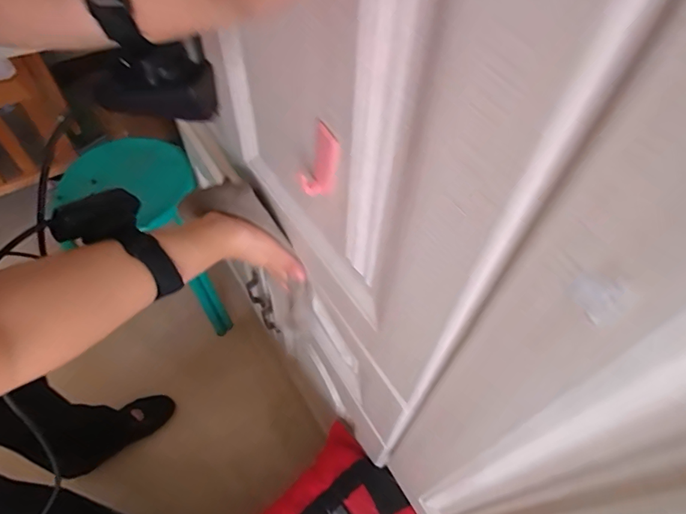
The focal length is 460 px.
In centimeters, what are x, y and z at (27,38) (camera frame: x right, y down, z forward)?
(-18.1, -12.5, 26.3)

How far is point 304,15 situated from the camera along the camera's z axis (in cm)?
25.3

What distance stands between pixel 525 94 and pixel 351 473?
0.627 metres

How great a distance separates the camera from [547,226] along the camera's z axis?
17.3 cm

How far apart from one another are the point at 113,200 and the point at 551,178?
36.4cm

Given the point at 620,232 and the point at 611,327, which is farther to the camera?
the point at 611,327

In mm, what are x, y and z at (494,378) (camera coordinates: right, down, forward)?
(87, 70, 263)

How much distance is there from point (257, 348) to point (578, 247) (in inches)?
45.36

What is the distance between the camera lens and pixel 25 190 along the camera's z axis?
1247 millimetres

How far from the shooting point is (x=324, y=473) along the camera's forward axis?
0.670m

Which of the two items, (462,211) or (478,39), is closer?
(478,39)

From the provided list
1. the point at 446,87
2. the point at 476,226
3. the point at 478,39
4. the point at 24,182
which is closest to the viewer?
the point at 478,39

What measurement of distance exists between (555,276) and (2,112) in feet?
4.230

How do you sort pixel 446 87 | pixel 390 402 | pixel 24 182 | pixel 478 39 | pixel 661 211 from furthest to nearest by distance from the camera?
pixel 24 182 > pixel 390 402 > pixel 446 87 > pixel 478 39 > pixel 661 211

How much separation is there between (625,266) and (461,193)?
77 mm

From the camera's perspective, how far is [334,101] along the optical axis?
0.273 m

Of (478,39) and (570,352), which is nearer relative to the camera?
(478,39)

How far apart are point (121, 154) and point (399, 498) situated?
0.894 m

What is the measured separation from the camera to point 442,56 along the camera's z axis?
18.0cm

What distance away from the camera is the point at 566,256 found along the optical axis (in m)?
0.171

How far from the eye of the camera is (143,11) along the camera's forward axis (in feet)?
0.801

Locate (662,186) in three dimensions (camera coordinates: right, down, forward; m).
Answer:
(0.089, -0.020, 0.128)

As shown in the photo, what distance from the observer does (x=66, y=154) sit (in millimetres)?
1172
